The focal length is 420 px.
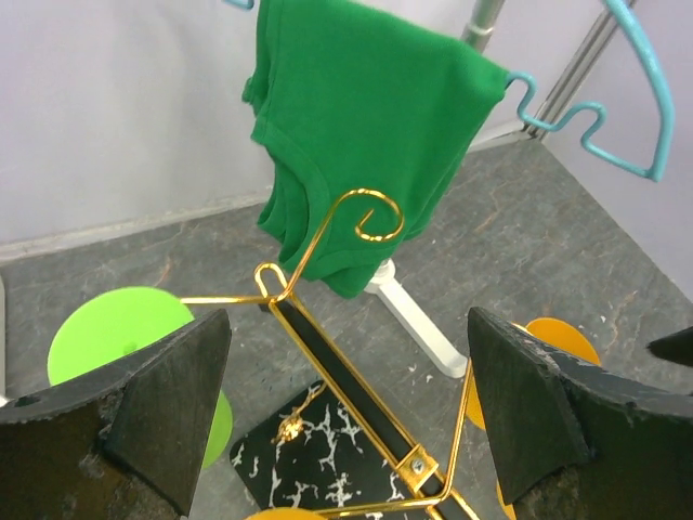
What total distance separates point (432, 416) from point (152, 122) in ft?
1.615

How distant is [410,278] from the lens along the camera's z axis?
0.637 m

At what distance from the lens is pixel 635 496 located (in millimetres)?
64

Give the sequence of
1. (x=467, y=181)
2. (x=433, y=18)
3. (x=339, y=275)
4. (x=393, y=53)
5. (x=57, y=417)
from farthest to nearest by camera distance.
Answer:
(x=467, y=181) > (x=433, y=18) > (x=339, y=275) > (x=393, y=53) > (x=57, y=417)

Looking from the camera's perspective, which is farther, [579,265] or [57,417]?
[579,265]

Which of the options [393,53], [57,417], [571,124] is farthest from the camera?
[571,124]

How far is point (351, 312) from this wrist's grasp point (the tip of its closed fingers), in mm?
443

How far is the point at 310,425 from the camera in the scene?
479 millimetres

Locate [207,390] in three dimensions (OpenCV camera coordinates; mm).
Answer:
(-43, 39, 125)

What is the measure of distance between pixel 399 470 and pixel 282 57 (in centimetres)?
27.3

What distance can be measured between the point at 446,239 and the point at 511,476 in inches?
23.71

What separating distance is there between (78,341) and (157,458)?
171 millimetres

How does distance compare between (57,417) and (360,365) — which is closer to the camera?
(57,417)

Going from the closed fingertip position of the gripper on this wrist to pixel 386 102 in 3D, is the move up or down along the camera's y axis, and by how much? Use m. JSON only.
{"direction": "up", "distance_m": 0.130}

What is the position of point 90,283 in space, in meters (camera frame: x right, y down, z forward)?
(-0.344, 0.031, 0.549)

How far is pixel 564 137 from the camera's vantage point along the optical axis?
882mm

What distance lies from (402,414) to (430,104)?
379 millimetres

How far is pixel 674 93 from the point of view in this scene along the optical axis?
2.252 ft

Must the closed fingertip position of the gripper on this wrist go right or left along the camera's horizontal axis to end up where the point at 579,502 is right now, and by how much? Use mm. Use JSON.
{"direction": "right", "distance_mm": 44}

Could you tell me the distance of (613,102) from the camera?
774 mm

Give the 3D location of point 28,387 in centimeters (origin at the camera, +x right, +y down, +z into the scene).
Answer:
(-36.5, 14.4, 46.9)

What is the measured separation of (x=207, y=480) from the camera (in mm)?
449

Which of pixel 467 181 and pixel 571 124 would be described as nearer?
pixel 467 181

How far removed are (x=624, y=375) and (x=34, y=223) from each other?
833mm

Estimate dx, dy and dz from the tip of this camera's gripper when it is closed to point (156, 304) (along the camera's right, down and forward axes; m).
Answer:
(-0.112, 0.007, 0.096)

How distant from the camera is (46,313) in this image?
51.7 cm

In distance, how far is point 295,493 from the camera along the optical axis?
1.442ft
